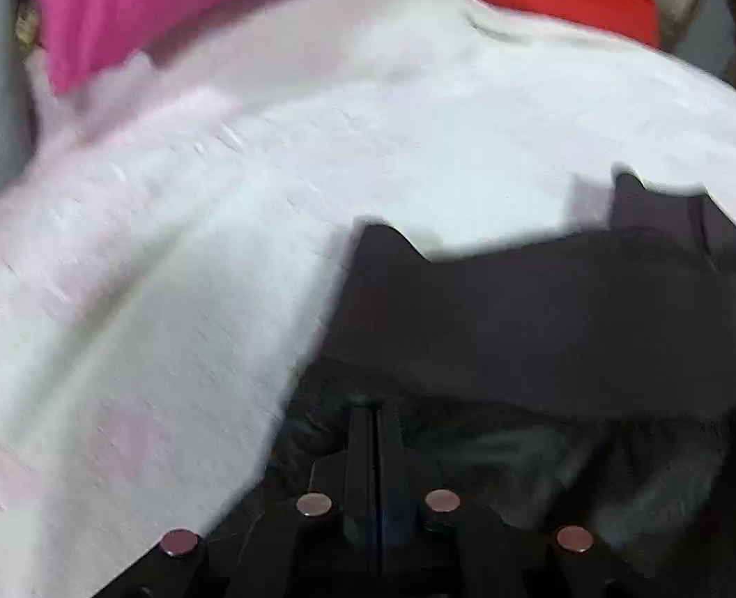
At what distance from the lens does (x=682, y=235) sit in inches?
7.47

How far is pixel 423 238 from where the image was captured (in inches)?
8.78

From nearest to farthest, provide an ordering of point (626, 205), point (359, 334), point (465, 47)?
point (359, 334) → point (626, 205) → point (465, 47)

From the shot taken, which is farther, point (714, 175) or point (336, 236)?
point (714, 175)

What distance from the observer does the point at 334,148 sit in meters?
0.265

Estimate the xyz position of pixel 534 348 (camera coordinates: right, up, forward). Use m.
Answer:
(0.062, -0.018, 0.149)

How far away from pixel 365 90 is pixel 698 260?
0.264 metres

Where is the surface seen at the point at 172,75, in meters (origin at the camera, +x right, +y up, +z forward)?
(-0.158, 0.182, 0.286)

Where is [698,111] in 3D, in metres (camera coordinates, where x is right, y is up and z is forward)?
(0.397, 0.226, 0.360)

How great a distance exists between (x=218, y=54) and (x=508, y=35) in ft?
0.979

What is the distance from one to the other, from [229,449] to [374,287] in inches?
3.52

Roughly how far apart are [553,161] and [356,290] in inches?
7.66

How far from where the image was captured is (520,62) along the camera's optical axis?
1.147 ft

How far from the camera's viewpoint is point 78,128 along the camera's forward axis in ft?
0.929

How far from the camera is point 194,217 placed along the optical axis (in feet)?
0.746

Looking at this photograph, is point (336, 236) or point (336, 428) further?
point (336, 236)

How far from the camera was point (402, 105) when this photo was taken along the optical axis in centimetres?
29.6

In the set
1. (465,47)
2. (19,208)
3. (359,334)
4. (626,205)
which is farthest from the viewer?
(465,47)

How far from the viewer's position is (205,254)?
0.700ft

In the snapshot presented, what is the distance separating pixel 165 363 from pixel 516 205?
21.0 centimetres

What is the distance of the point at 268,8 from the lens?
0.286 m

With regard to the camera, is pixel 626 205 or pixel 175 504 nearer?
pixel 175 504

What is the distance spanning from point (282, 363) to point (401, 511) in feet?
0.377
